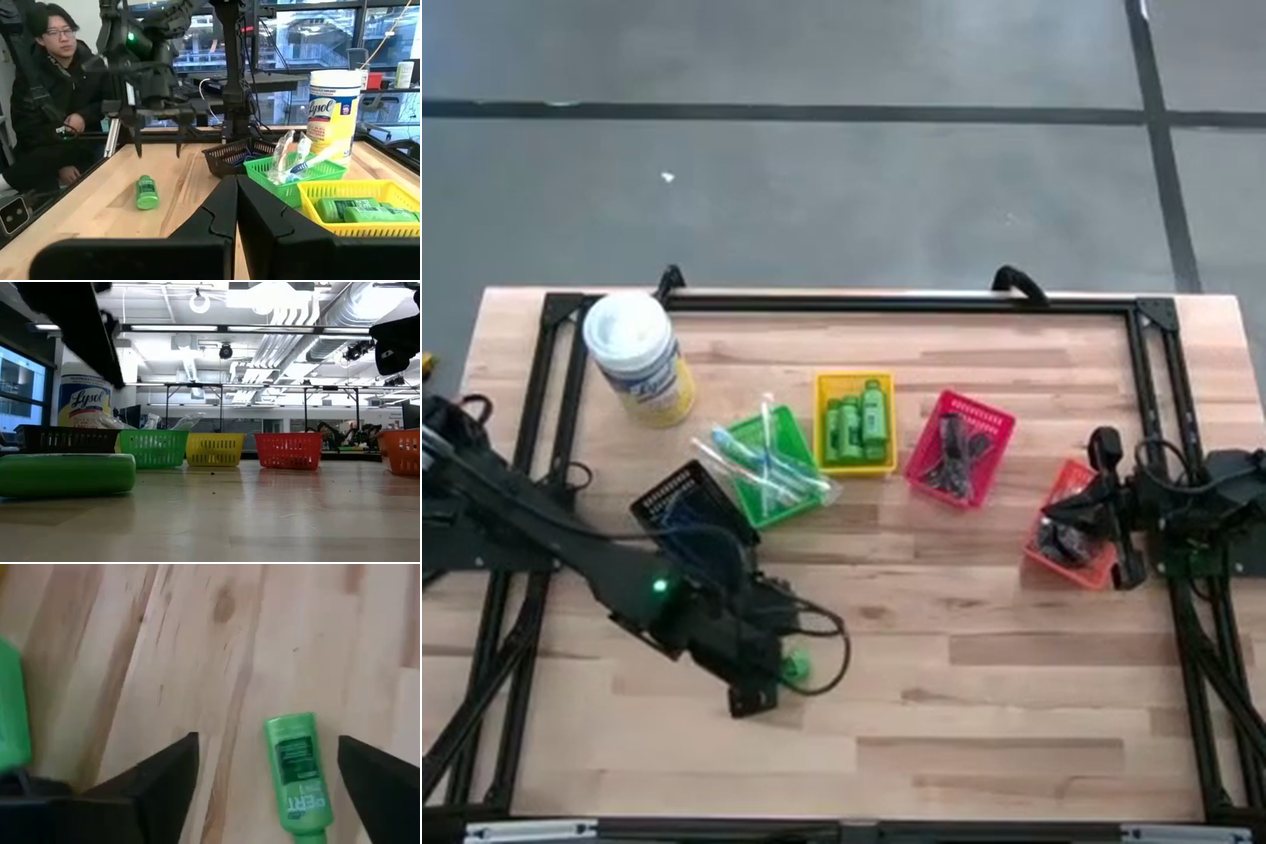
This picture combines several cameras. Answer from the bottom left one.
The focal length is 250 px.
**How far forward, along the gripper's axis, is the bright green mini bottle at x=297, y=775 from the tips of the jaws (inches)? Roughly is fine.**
2 inches

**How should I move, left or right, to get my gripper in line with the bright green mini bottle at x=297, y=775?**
right

